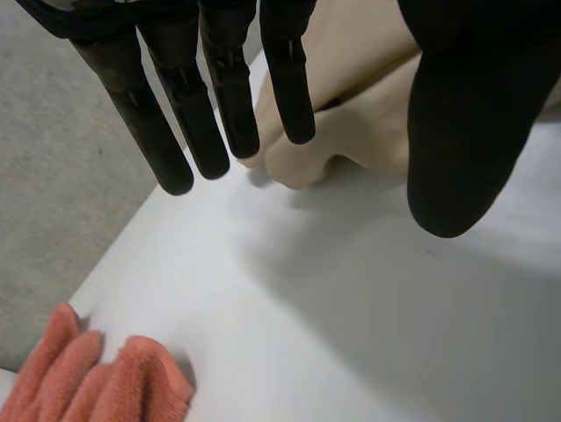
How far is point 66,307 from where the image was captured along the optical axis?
376mm

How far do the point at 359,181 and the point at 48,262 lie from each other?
21.13 inches

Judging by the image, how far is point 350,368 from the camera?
0.463 feet

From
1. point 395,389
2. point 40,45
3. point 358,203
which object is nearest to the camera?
point 395,389

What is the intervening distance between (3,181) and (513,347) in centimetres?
61.2

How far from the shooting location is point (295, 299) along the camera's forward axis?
7.38 inches

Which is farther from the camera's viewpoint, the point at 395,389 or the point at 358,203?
the point at 358,203

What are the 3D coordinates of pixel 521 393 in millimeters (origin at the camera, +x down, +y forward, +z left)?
(54, 101, -71)

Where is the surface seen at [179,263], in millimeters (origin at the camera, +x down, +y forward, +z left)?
(49, 322, 94)

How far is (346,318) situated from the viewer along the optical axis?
15.8 cm

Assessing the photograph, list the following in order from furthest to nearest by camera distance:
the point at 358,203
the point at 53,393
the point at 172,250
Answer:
the point at 172,250
the point at 53,393
the point at 358,203

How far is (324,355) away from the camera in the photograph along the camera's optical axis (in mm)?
153

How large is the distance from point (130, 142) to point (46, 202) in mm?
154

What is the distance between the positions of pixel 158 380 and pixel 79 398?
0.262 feet

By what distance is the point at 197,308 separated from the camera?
0.825 ft

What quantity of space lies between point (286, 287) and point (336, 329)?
48mm

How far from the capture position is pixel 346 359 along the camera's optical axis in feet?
0.477

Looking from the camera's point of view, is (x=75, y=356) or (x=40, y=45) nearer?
(x=75, y=356)

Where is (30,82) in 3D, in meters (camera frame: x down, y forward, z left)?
(-0.180, 0.482, 0.351)

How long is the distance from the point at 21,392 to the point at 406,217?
15.26 inches

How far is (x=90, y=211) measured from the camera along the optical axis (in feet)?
1.810

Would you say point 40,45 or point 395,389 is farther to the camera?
point 40,45

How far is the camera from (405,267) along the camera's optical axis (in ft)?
0.500
